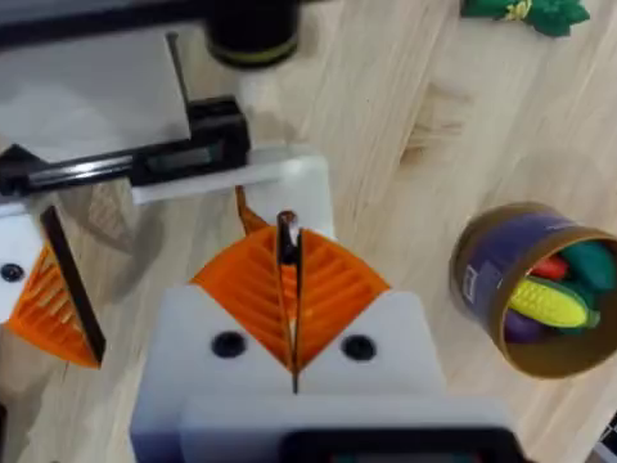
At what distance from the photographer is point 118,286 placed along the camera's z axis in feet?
1.35

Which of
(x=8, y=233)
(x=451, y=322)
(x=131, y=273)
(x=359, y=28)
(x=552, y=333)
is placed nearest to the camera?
(x=8, y=233)

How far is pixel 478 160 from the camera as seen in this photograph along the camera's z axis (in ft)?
1.45

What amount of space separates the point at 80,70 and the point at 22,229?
0.12 meters

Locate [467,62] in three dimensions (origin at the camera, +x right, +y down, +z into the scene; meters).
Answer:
(0.134, -0.143, 0.404)

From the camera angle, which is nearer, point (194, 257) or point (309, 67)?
point (309, 67)

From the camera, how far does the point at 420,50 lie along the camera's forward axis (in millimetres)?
391

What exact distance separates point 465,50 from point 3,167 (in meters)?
0.36

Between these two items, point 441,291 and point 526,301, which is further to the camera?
point 441,291

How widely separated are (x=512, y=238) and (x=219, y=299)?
12.78 inches

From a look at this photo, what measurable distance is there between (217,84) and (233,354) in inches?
10.85

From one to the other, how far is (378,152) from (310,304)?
10.85 inches

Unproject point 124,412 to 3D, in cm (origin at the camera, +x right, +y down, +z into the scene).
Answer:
(-18.4, 18.1, 46.2)

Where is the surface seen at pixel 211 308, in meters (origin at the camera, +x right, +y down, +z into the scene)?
(-0.032, 0.025, 0.153)

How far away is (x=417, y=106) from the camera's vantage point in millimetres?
409

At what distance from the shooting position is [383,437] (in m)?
0.10

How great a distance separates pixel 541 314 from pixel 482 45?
0.23 meters

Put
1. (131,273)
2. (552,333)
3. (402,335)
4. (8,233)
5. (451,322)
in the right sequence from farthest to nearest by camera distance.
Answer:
(451,322) → (552,333) → (131,273) → (8,233) → (402,335)

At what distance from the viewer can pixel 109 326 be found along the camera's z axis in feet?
1.39

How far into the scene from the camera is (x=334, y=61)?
37.8 centimetres

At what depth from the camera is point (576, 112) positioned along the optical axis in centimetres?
44.6

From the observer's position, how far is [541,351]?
45.4 cm

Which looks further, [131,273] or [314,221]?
[131,273]
